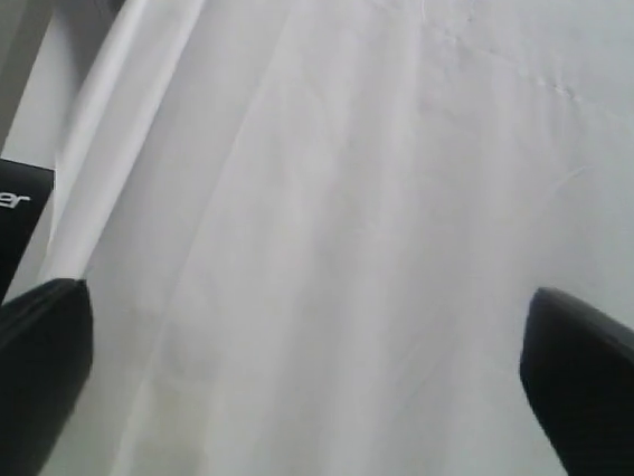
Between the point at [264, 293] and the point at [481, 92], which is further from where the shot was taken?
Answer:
The point at [481, 92].
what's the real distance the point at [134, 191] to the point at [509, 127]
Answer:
Around 523 millimetres.
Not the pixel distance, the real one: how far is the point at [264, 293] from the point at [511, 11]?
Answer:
Around 578 millimetres.
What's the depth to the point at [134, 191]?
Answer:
Around 703 millimetres.
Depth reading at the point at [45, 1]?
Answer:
Around 1336 millimetres.
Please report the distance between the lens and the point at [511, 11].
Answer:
Around 840 millimetres.
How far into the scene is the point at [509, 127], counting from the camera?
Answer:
Around 781 millimetres.
